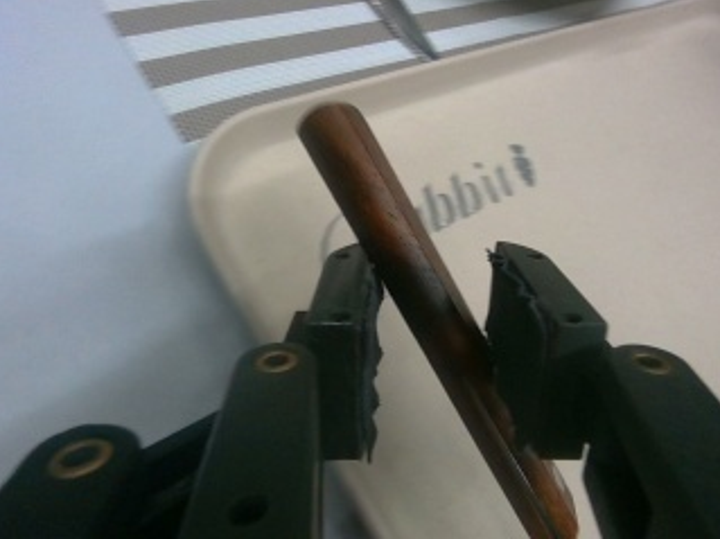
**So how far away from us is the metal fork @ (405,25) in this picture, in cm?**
Somewhere near 20.8 centimetres.

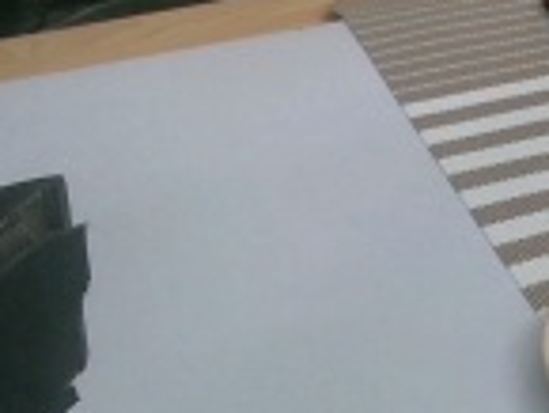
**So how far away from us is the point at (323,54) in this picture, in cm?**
Somewhere near 41.1 centimetres.

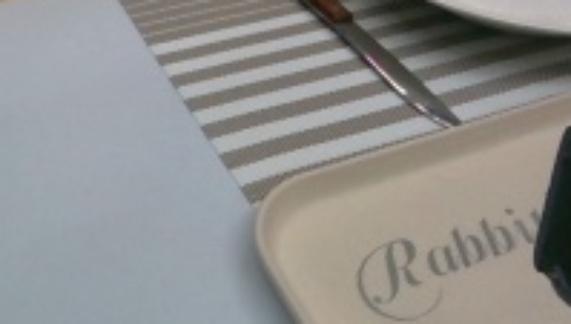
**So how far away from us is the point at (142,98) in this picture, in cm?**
Somewhere near 31.2 centimetres.

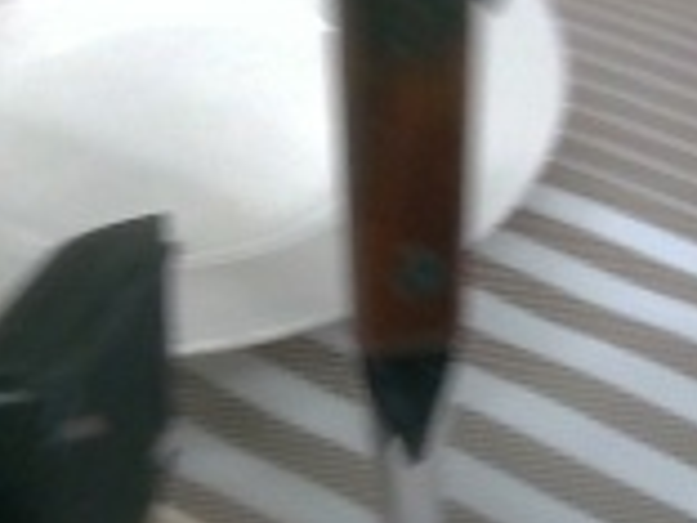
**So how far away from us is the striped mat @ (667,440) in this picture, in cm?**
Somewhere near 22.0 centimetres.

